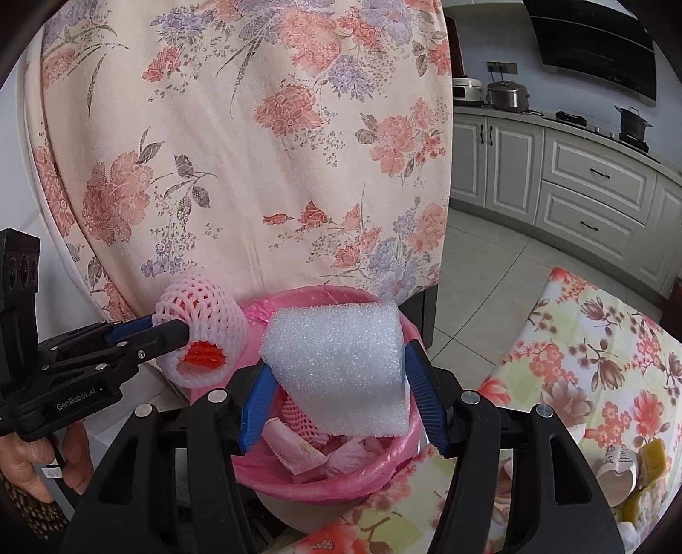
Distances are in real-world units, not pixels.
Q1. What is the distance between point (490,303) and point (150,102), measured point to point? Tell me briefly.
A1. Point (490,303) and point (150,102) are 52.1 inches apart.

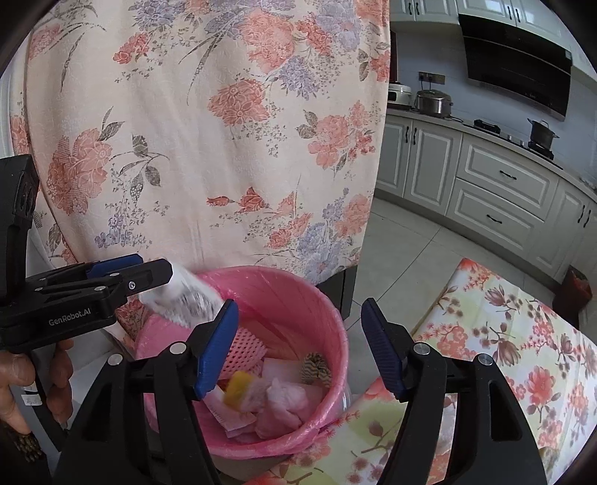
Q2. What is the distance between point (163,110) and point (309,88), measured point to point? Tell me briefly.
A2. Point (163,110) and point (309,88) are 9.5 inches apart.

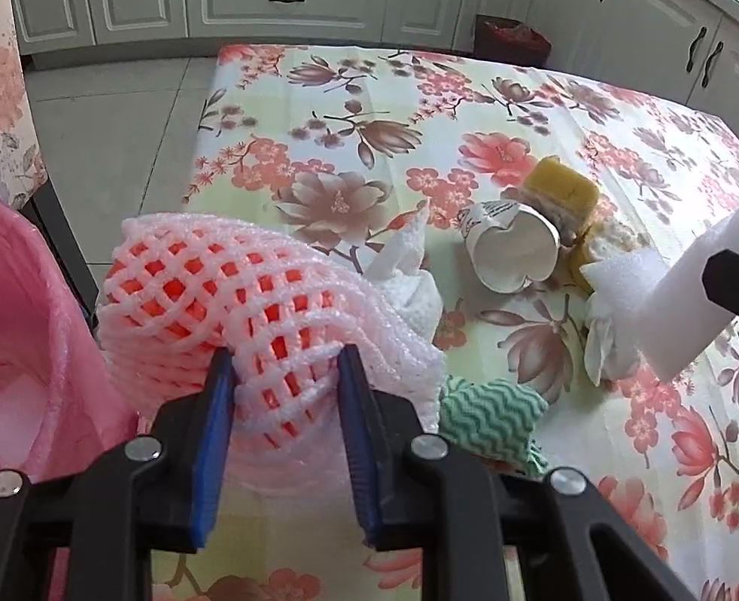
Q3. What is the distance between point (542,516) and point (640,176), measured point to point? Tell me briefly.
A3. Point (542,516) and point (640,176) are 17.7 inches apart.

